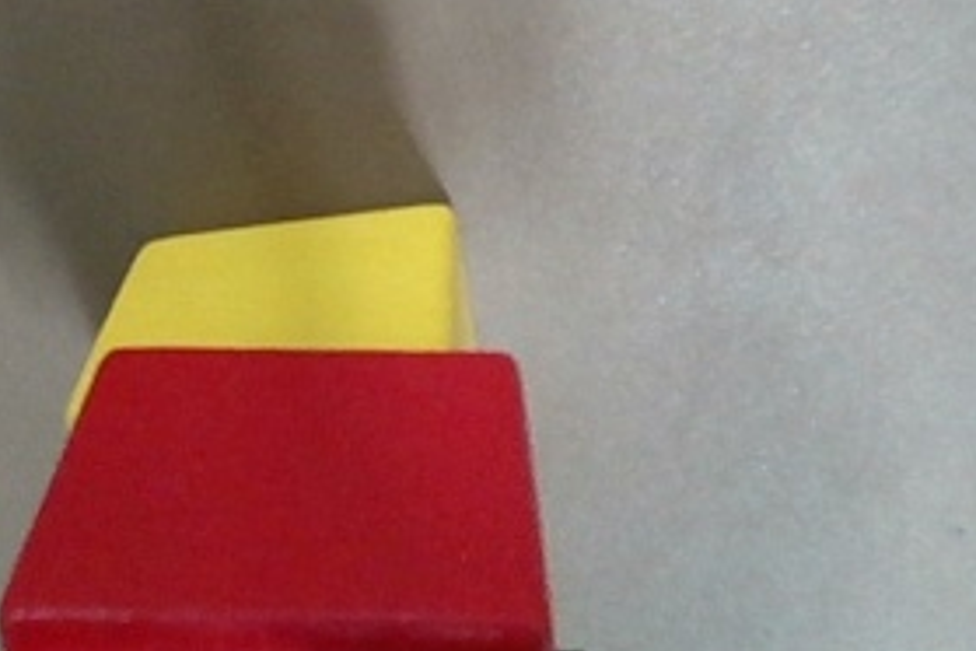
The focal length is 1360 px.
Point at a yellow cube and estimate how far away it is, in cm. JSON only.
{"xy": [348, 281], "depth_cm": 19.2}
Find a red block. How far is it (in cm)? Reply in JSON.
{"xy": [278, 614], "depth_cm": 12.3}
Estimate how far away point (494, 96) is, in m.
0.20
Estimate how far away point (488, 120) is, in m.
0.20
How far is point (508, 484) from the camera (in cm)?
13.9
